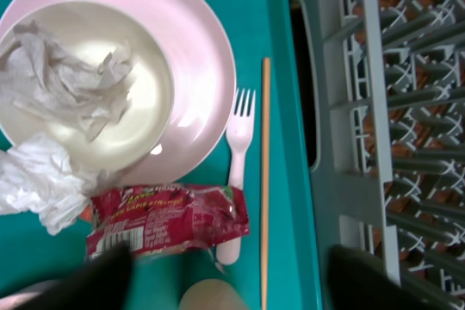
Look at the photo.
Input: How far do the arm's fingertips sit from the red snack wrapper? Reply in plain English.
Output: Straight-line range from the fingertips to the red snack wrapper: 10.2 cm.
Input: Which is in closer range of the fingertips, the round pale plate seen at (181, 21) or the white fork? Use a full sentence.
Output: Out of the round pale plate seen at (181, 21) and the white fork, the TCP is closer to the white fork.
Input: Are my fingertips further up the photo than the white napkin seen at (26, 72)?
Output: No.
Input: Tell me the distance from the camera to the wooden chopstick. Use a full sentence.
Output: The camera is separated from the wooden chopstick by 25.7 cm.
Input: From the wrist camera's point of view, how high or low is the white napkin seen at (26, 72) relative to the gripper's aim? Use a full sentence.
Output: Viewed through the wrist-mounted camera, the white napkin seen at (26, 72) is displaced vertically from the gripper's boresight by 4.4 cm up.
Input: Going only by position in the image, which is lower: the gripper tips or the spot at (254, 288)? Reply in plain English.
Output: In the image, the spot at (254, 288) appears lower than the gripper tips.
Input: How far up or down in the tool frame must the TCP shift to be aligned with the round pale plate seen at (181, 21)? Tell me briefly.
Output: It's 7.0 cm up in the gripper's frame.
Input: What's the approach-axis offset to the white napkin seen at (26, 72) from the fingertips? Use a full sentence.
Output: The forward offset of the white napkin seen at (26, 72) from the gripper's fingertips along the approach axis is 10.2 cm.
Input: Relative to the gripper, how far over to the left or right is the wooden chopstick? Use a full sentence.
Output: In the left-right direction, the wooden chopstick is displaced from the claw by 3.4 cm to the right.
